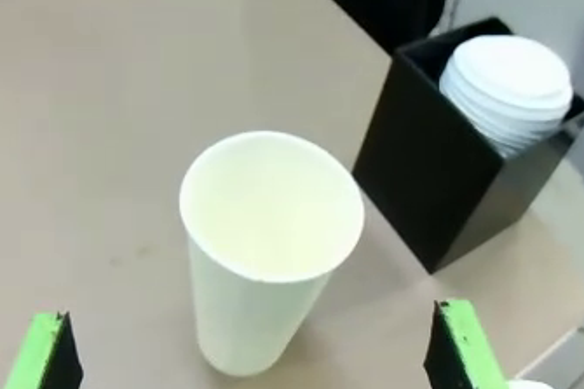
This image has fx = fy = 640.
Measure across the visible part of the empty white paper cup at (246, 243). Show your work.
Real size ≈ 8.1 cm
Edges: (180, 198), (320, 293)
Apparent size = √((320 − 180)² + (293 − 198)²) = 169 px
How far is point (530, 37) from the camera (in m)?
2.159
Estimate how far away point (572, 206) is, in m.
1.602
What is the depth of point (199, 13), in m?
0.643
